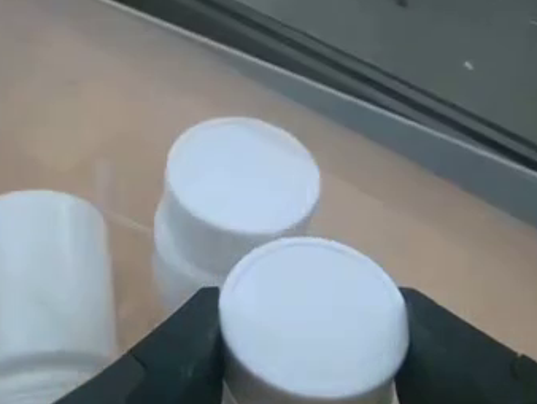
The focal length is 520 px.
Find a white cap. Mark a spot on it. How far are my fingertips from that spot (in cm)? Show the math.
Where the fingertips would meet: at (305, 324), depth: about 10.9 cm
White cap: at (243, 172), depth: about 12.4 cm
Ahead = object depth - fingertip depth = 12.4 - 10.9 = 1.5 cm
Right of the fingertips: about -1.3 cm
Down from the fingertips: about -3.4 cm
Straight-line distance = sqrt(ahead^2 + right^2 + down^2) = sqrt(1.5^2 + (-1.3)^2 + (-3.4)^2) = 3.9 cm
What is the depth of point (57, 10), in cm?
26.1
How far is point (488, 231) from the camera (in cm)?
22.6
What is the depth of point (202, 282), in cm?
12.6
